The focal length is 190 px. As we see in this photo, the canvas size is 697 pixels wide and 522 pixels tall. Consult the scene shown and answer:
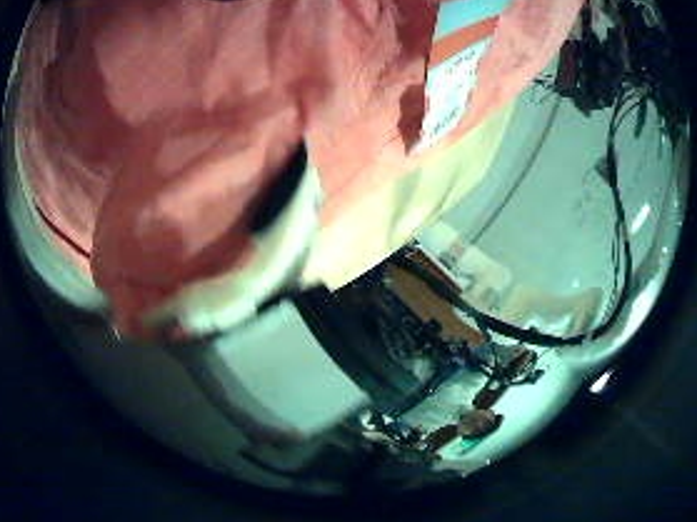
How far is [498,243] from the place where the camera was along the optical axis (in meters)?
1.211

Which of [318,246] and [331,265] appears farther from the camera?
[331,265]

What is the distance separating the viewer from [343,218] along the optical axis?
0.650ft

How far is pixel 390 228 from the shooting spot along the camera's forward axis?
1.032 ft

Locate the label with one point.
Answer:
(463, 61)

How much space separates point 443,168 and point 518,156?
934mm

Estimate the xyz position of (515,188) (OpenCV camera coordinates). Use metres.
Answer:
(0.980, -0.273, 0.848)

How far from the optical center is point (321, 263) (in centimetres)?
26.3

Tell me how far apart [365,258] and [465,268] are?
292mm

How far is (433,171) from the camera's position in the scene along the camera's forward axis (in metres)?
0.245

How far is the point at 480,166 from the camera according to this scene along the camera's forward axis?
1.492 feet

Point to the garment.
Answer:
[193,123]

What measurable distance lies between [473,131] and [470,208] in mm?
1151

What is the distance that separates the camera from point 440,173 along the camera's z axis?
0.894ft

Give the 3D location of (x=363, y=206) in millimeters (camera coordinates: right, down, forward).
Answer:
(16, -57, 202)

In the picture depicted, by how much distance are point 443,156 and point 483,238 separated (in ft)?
4.440

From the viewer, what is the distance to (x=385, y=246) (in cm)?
37.5
